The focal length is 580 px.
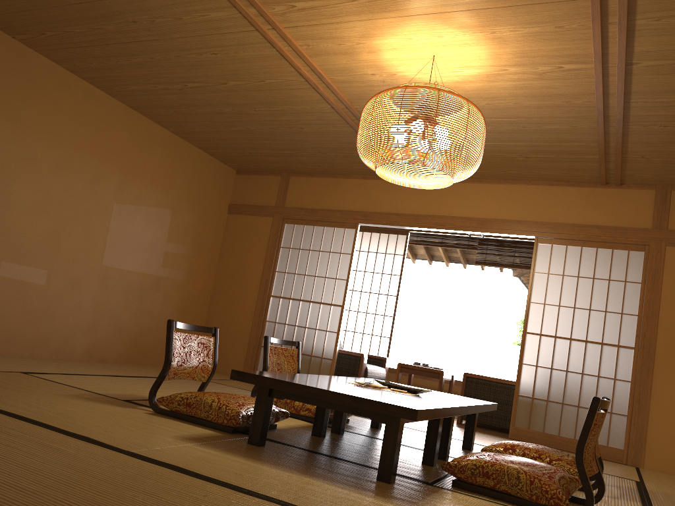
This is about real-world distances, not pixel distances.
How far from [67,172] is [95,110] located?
0.66 m

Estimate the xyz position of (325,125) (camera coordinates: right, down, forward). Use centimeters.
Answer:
(-10, -127, 531)

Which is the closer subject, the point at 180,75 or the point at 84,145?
the point at 180,75

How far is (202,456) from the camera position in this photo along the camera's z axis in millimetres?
2519

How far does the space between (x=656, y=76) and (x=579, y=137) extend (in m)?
1.07

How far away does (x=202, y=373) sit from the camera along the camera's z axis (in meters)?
3.77

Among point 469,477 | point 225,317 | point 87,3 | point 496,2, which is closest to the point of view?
point 469,477

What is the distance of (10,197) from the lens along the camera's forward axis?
15.6 ft

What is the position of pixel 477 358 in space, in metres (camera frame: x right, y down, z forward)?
(3.19, 2.13, 13.32)

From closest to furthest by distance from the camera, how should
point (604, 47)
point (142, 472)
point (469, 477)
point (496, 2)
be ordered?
point (142, 472)
point (469, 477)
point (496, 2)
point (604, 47)

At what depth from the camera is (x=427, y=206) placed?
20.4 ft

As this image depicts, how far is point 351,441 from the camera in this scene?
3.61m

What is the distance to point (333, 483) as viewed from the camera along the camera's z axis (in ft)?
7.98

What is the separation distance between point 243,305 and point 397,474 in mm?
4360

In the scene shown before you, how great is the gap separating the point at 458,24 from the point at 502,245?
4562 mm

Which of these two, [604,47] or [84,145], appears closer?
[604,47]

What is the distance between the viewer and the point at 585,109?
4137 mm

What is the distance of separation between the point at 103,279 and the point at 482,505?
437 centimetres

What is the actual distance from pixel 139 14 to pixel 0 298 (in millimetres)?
2559

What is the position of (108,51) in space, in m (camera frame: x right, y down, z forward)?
(-1.79, -1.67, 4.56)

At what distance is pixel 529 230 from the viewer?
5710mm

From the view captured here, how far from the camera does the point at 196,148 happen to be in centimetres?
668

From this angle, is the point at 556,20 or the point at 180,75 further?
the point at 180,75
